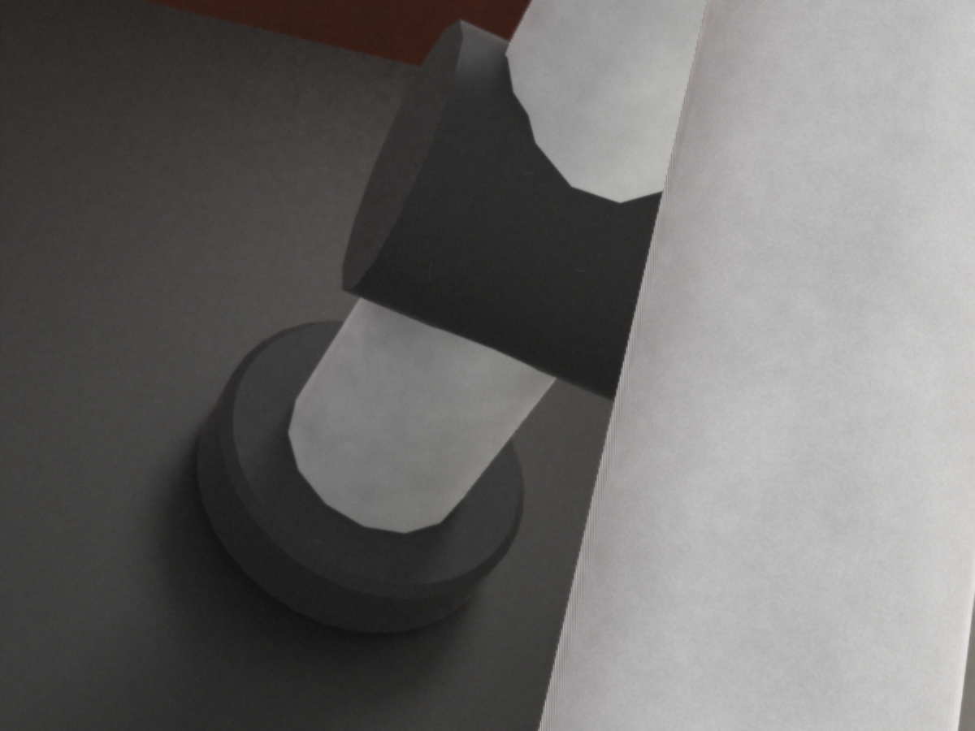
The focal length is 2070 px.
Input: In terms of depth, which comes first from the camera: pixel (374, 363) or pixel (940, 681)?
[A] pixel (374, 363)
[B] pixel (940, 681)
Output: [B]
Input: Guess how far pixel (326, 500) is from the lens.
[A] 77.8 cm
[B] 55.3 cm
Output: [A]
Input: Estimate the distance between the camera and pixel (270, 163).
[A] 91.7 cm
[B] 414.0 cm
[C] 194.9 cm
Output: [A]
Input: How far away from the viewer does pixel (403, 453) sit?
[A] 74.5 cm
[B] 39.5 cm
Output: [A]
Input: If you measured from the camera, would pixel (933, 392) or pixel (249, 378) be closer?
[A] pixel (933, 392)
[B] pixel (249, 378)
Output: [A]
Input: How far is pixel (326, 500) to pixel (933, 392)?
[A] 4.2 cm
[B] 9.0 cm
[C] 19.5 cm
[D] 42.2 cm
Output: [D]
